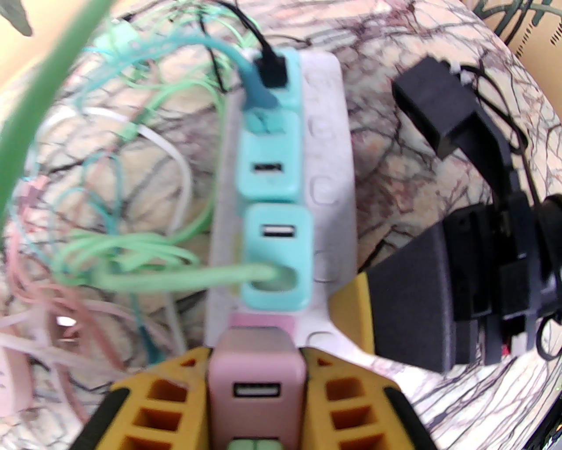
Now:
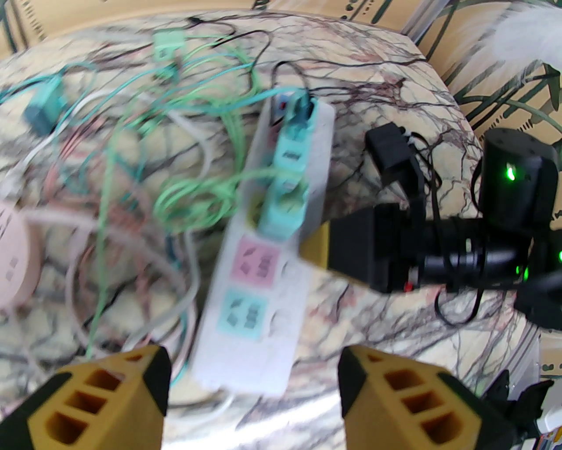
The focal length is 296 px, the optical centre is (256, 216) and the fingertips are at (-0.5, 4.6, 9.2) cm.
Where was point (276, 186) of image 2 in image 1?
[248, 235]
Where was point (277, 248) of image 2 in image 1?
[291, 315]
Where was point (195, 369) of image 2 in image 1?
out of view
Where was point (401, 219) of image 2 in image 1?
[493, 241]
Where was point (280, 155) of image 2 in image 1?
[246, 171]
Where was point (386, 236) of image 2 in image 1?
[470, 279]
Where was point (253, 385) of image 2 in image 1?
out of view
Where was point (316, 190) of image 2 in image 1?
[339, 196]
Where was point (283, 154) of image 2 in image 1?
[252, 168]
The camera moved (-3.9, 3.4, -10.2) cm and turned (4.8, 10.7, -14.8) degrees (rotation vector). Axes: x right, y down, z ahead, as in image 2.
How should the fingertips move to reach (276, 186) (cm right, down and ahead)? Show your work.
In image 1: (248, 235)
Lens distortion: small
With the camera's turn undone = (248, 235) rotated by (-4.8, -10.7, 14.8) degrees = (184, 251)
Parallax in x = 184 - 276 = -92 px
Pixels from centre = 184 - 256 = -72 px
Depth = (focal length * move right - pixels from centre * move ahead) / parallax = (296 * (-3.9) - (-72) * (-10.2)) / (-92) = (-1154.4 - 734.4) / (-92) = -1888.8 / (-92) = 20.5 cm
Right of the camera = (x - centre x) * depth / focal length = (276 - 256) * 20.5 / 296 = 1.4 cm
Down from the camera = (y - centre y) * depth / focal length = (186 - 216) * 20.5 / 296 = -2.1 cm
From the fingertips = (right, down, depth) - fingertips = (1.4, -2.1, 20.5) - (-0.5, 4.6, 9.2) = (1.9, -6.7, 11.3) cm
If I closed now, would that point be between the fingertips? no
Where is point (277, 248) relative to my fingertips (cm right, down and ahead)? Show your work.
In image 1: (291, 315)
Lens distortion: small
With the camera's turn undone = (291, 315) rotated by (-4.8, -10.7, 14.8) degrees = (206, 342)
Parallax in y = 342 - 248 = 94 px
Pixels from centre = 342 - 216 = 126 px
Depth = (focal length * move down - pixels from centre * move ahead) / parallax = (296 * 3.4 - 126 * (-10.2)) / 94 = (1006.4 - (-1285.2)) / 94 = 2291.6 / 94 = 24.4 cm
Right of the camera = (x - centre x) * depth / focal length = (277 - 256) * 24.4 / 296 = 1.7 cm
Down from the camera = (y - centre y) * depth / focal length = (248 - 216) * 24.4 / 296 = 2.6 cm
From the fingertips = (right, down, depth) - fingertips = (1.7, 2.6, 24.4) - (-0.5, 4.6, 9.2) = (2.2, -2.0, 15.2) cm
If I closed now, would that point be between the fingertips? no
